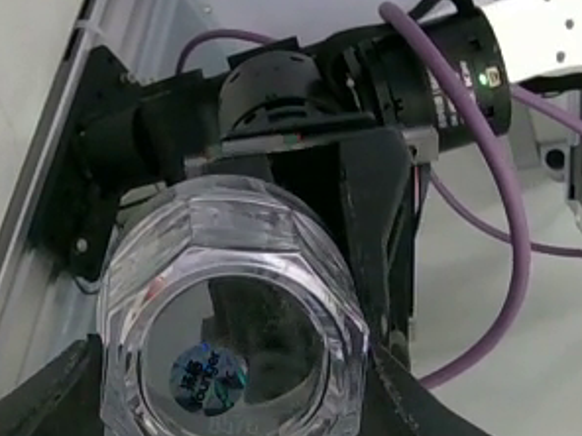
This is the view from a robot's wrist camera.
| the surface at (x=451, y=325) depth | 147.7 cm |
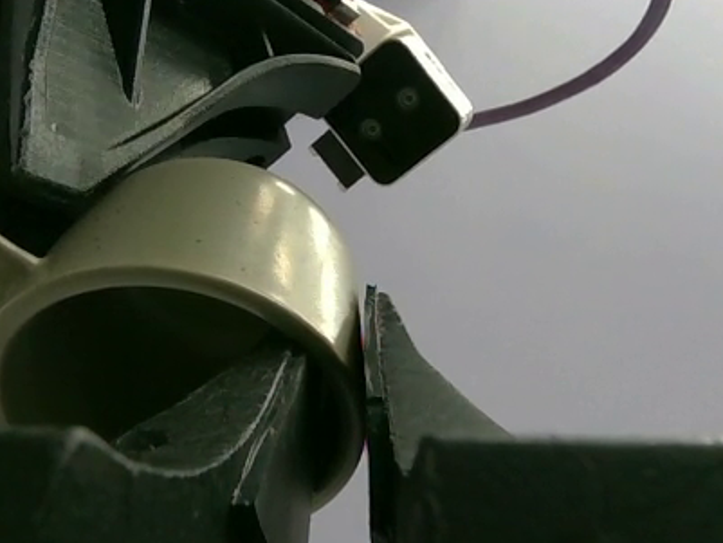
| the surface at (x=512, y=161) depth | 83.1 cm |
